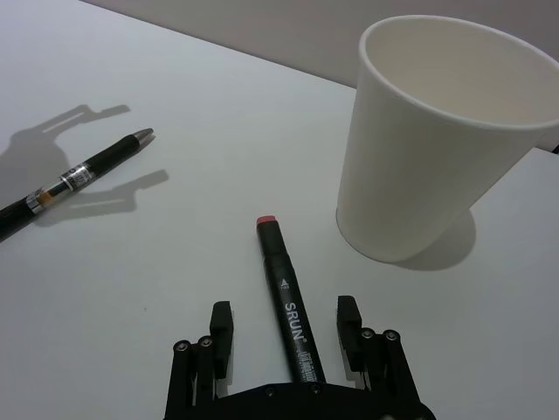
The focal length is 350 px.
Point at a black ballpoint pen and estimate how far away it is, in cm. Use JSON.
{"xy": [80, 174], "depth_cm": 22.8}
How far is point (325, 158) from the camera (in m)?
0.27
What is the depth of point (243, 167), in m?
0.26
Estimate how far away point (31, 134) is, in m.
0.26
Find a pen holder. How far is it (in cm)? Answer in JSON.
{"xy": [431, 150], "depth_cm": 12.7}
